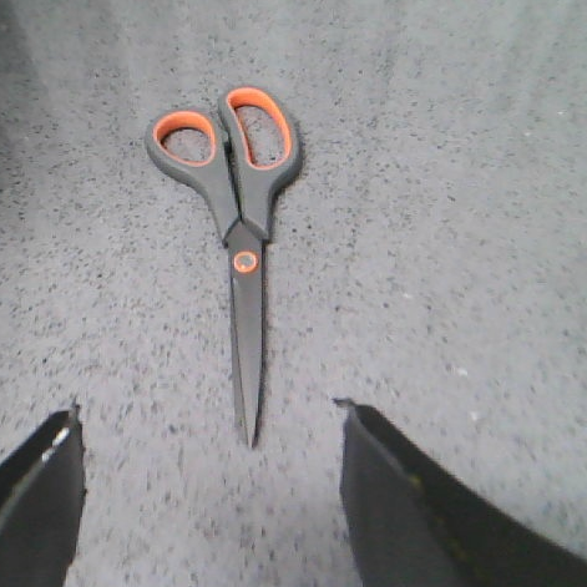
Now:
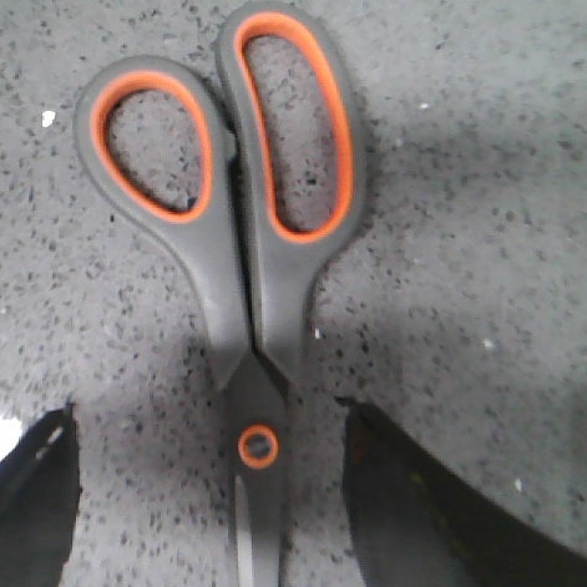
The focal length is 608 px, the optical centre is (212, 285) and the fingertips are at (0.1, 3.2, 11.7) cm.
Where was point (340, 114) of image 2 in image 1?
[284, 123]
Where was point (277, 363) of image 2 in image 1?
[253, 220]
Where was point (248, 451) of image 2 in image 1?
[239, 263]
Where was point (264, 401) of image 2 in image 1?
[248, 243]
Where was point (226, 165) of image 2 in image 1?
[223, 144]
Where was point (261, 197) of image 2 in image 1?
[242, 154]
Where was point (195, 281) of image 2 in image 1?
[207, 192]
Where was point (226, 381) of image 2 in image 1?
[225, 235]
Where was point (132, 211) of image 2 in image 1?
[174, 164]
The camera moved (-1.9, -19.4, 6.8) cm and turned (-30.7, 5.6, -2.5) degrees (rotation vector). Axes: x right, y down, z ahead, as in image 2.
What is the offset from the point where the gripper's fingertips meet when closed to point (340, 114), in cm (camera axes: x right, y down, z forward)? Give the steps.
In image 1: (284, 123)
Lens distortion: small
With the camera's turn undone = (284, 123) rotated by (30.7, -5.6, 2.5) degrees = (257, -328)
Disparity in y = -328 − 114 = -442 px
Pixels from centre = -328 − 285 = -613 px
Depth = (focal length × move down − pixels from centre × move ahead) / disparity = (608 × (-19.4) − (-613) × 6.8) / (-442) = (-11795.2 − (-4168.4)) / (-442) = -7626.8 / (-442) = 17.3 cm
Right of the camera = (x − centre x) × depth / focal length = (340 − 212) × 17.3 / 608 = 3.6 cm
Down from the camera = (y − centre y) × depth / focal length = (114 − 285) × 17.3 / 608 = -4.9 cm
From the fingertips = (right, down, depth) − fingertips = (3.6, -4.9, 17.3) − (0.1, 3.2, 11.7) = (3.5, -8.1, 5.6) cm
If I closed now, would that point be between the fingertips? no
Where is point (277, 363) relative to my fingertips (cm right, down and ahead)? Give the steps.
In image 1: (253, 220)
Lens distortion: small
With the camera's turn undone = (253, 220) rotated by (30.7, -5.6, 2.5) degrees = (206, -168)
Disparity in y = -168 − 363 = -531 px
Pixels from centre = -168 − 285 = -453 px
Depth = (focal length × move down − pixels from centre × move ahead) / disparity = (608 × (-19.4) − (-453) × 6.8) / (-531) = (-11795.2 − (-3080.4)) / (-531) = -8714.8 / (-531) = 16.4 cm
Right of the camera = (x − centre x) × depth / focal length = (277 − 212) × 16.4 / 608 = 1.8 cm
Down from the camera = (y − centre y) × depth / focal length = (363 − 285) × 16.4 / 608 = 2.1 cm
From the fingertips = (right, down, depth) − fingertips = (1.8, 2.1, 16.4) − (0.1, 3.2, 11.7) = (1.7, -1.1, 4.7) cm
If I closed now, would that point be between the fingertips? no
